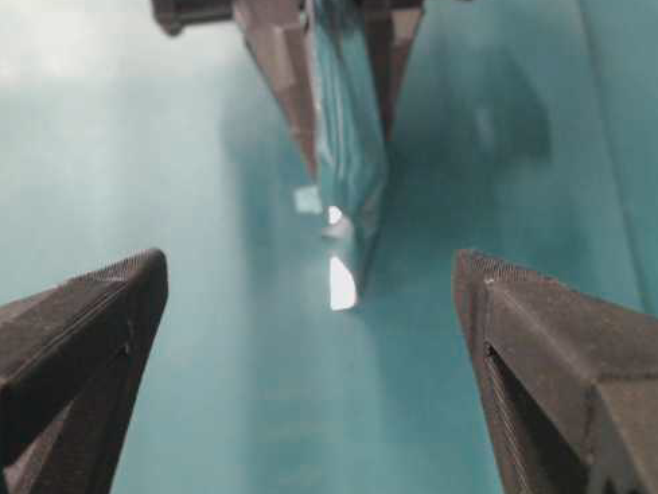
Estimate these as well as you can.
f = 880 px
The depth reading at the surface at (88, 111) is 44.7 centimeters.
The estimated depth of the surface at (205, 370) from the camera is 40.3 centimeters.
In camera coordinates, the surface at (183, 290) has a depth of 41.5 centimeters.
